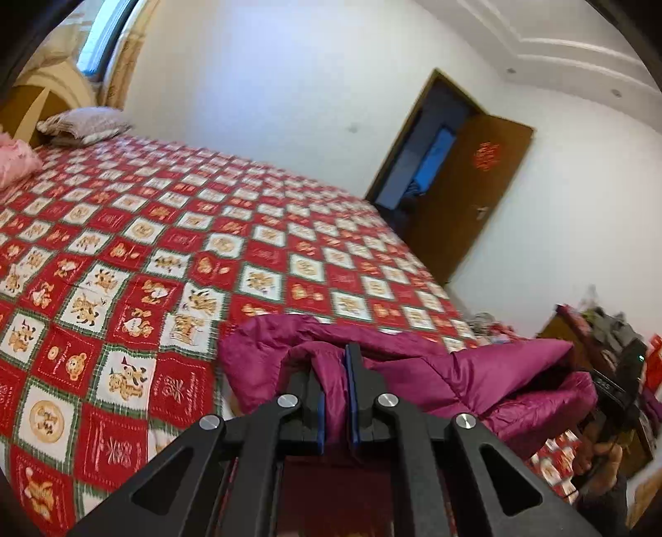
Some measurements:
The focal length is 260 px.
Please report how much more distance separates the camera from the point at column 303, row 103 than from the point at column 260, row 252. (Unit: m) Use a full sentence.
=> How much farther the point at column 303, row 103 is than the point at column 260, row 252 from the camera: 1.22 m.
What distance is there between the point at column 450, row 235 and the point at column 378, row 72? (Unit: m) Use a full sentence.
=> Going straight from the point at column 450, row 235 to the point at column 378, row 72 covers 1.78 m.
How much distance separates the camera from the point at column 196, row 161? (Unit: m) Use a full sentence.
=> From the lens, the point at column 196, row 161 is about 0.88 m away.
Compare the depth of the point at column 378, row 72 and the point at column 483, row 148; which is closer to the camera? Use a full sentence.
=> Of the two, the point at column 378, row 72 and the point at column 483, row 148, the one nearest the camera is the point at column 378, row 72.
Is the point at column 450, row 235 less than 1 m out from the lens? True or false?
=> false
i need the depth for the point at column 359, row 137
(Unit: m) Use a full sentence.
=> The point at column 359, row 137 sits 2.08 m from the camera.
